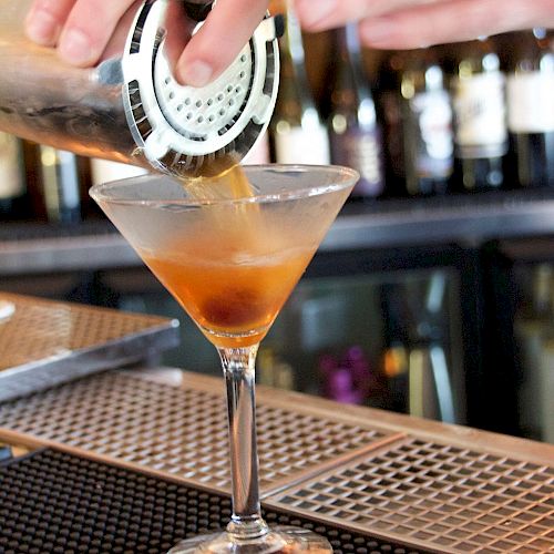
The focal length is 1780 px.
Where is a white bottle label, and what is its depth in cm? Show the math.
Location: (481, 115)
Edge pixels: (481, 156), (482, 73)
Apparent size = √((482 - 481)² + (156 - 73)²) = 83 px
True size ≈ 10.9 cm
Distance from the camera = focal length × true size / apparent size = 1780 × 10.9 / 83 = 233.8 cm
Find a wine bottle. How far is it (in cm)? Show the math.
Location: (354, 118)
Edge pixels: (342, 29), (367, 197)
Apparent size = √((367 - 342)² + (197 - 29)²) = 170 px
True size ≈ 23.3 cm
Distance from the camera = focal length × true size / apparent size = 1780 × 23.3 / 170 = 244.0 cm
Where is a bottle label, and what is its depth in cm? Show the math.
Location: (432, 133)
Edge pixels: (430, 91), (435, 176)
Apparent size = √((435 - 430)² + (176 - 91)²) = 85 px
True size ≈ 11.3 cm
Distance from the camera = focal length × true size / apparent size = 1780 × 11.3 / 85 = 236.6 cm
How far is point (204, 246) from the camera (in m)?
1.16
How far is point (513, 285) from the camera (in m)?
2.25
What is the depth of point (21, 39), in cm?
121.8
